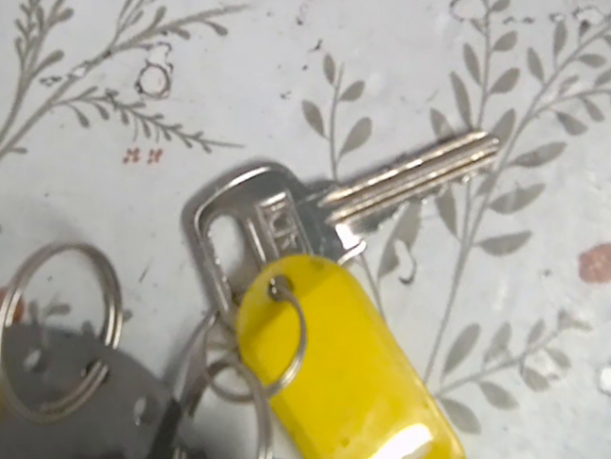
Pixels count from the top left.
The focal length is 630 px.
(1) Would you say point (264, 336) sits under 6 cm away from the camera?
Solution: no
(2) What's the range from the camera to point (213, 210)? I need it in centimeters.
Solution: Close to 10.6 cm.
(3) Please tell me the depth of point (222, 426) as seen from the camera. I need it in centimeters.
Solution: 10.8 cm, roughly.
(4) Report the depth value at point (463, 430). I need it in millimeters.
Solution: Depth: 116 mm.
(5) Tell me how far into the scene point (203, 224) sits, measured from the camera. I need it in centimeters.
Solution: Roughly 10.5 cm.
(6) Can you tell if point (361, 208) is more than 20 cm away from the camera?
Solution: no
